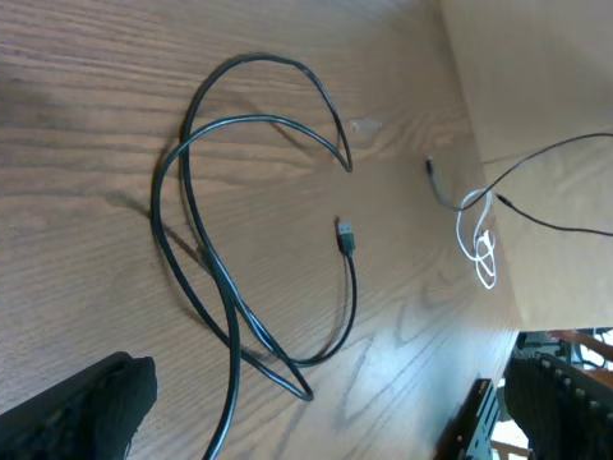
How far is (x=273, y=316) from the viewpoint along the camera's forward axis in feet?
1.100

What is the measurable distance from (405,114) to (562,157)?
427 millimetres

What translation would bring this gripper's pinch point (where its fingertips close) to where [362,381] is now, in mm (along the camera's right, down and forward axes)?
(50, 117, 316)

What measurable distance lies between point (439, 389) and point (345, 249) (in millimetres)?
267

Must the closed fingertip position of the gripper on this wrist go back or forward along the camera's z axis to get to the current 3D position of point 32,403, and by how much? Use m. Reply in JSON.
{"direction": "back", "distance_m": 0.023}

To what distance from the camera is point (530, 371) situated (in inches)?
3.75

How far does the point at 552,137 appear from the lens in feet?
2.692

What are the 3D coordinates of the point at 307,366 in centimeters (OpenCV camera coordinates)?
(0.1, 11.5, 35.1)

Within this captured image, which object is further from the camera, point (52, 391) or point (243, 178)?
point (243, 178)

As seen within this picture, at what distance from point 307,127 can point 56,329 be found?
281mm

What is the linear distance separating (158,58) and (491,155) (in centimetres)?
79.7

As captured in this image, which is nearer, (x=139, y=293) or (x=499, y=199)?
(x=139, y=293)

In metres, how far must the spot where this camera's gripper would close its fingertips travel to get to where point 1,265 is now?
0.186

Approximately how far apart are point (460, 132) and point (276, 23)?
54.0 centimetres

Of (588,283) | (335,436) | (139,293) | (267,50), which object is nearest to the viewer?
(139,293)

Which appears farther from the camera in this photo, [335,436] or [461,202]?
[461,202]

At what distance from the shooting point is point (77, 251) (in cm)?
23.2

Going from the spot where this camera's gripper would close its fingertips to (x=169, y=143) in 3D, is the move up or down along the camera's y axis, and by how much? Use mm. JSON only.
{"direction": "up", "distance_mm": 93}

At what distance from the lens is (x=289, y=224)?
0.369 meters

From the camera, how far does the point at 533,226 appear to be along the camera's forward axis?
2.903ft

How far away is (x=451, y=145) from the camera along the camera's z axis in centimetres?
76.7

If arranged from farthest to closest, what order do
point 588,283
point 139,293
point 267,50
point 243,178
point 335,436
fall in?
point 588,283 > point 267,50 > point 335,436 > point 243,178 > point 139,293

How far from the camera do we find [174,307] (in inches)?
10.64

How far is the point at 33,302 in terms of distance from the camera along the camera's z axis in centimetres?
21.2

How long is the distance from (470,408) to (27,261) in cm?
59.6

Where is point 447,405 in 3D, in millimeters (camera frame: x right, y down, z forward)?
(194, 241, 556)

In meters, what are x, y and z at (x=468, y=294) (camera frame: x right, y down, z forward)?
(0.277, 0.110, 0.692)
